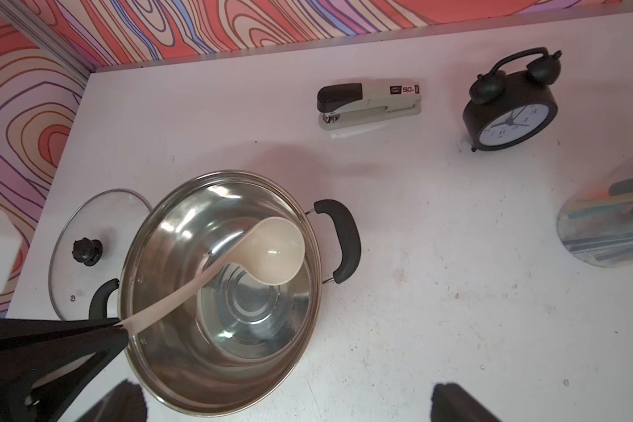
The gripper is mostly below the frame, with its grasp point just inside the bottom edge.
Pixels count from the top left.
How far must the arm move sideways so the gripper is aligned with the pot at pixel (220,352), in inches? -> left 4.2 inches
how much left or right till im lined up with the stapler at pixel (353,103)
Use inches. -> right 3.4 inches
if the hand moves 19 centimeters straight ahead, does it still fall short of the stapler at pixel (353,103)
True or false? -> true
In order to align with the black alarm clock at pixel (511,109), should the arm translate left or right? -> right
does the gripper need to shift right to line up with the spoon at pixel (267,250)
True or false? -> false
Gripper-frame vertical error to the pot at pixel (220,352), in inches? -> down 9.9 inches
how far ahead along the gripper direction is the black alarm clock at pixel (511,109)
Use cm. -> 29.7 centimeters
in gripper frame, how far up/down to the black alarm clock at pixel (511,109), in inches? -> up 2.0 inches
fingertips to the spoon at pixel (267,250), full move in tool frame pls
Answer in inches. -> left 1.3 inches, then down 3.5 inches, then forward 9.5 inches
